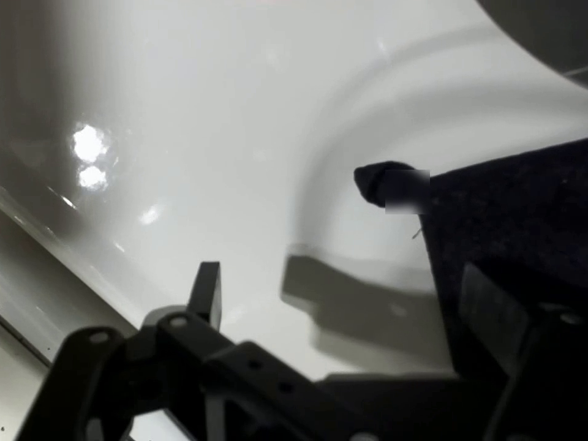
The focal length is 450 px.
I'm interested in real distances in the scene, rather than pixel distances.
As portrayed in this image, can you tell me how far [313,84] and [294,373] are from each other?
0.13 metres

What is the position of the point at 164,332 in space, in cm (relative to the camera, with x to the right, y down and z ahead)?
(-3.2, 2.8, 10.8)

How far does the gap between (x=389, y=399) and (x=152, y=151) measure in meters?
0.14

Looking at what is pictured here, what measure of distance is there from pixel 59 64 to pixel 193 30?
62 millimetres

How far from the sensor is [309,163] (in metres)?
0.19

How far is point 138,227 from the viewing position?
19.6 cm

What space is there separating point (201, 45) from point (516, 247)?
143 mm

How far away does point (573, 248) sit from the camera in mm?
160

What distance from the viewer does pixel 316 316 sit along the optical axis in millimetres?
195

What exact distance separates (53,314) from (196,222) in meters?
0.08

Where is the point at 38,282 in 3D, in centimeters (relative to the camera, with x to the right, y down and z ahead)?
(-11.8, 2.9, 20.0)

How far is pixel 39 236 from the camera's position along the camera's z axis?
7.87 inches

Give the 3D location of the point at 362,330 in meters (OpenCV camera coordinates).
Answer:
(0.029, 0.047, 0.194)

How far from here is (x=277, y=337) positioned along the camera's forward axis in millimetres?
198

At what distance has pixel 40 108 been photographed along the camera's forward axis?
19.3 centimetres

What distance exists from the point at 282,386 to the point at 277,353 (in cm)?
11.8

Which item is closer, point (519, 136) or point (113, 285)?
point (519, 136)

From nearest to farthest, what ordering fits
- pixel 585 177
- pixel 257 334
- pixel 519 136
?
1. pixel 585 177
2. pixel 519 136
3. pixel 257 334

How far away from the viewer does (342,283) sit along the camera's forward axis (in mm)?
192

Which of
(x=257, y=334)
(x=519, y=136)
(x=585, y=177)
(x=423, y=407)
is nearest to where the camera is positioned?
(x=423, y=407)

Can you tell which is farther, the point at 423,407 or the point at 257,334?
the point at 257,334

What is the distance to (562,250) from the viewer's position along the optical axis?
160mm

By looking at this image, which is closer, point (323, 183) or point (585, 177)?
point (585, 177)
